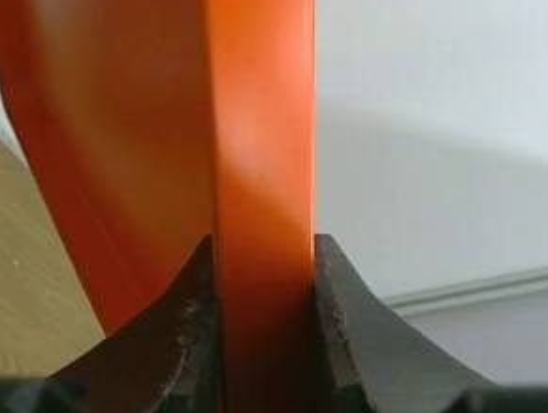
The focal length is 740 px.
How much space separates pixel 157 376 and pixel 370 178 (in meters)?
0.75

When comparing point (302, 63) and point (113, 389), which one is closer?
point (113, 389)

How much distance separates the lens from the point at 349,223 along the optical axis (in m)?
0.91

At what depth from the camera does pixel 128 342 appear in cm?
9.2

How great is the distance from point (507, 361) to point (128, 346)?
1097 millimetres

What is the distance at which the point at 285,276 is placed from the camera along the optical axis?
11.2cm

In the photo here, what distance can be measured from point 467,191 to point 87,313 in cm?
45.5

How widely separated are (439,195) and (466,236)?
0.427ft

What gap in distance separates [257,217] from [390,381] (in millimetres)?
36

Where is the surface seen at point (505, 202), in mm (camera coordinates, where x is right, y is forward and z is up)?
(287, 910, 5)

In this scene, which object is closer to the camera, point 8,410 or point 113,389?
point 8,410

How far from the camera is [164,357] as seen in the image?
88mm

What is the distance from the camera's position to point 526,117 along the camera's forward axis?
75.1 centimetres

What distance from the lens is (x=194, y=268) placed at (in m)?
0.12

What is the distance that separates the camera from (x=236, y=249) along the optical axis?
10.7cm

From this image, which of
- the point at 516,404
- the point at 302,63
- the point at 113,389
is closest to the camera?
the point at 516,404

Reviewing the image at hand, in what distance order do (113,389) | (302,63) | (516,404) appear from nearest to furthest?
(516,404)
(113,389)
(302,63)

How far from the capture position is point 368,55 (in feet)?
2.09

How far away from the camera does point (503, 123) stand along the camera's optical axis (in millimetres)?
757

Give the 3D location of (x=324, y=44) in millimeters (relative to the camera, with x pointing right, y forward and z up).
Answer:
(43, 619, 138)

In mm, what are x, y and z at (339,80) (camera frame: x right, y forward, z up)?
(60, 662, 115)

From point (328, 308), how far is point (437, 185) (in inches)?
30.32
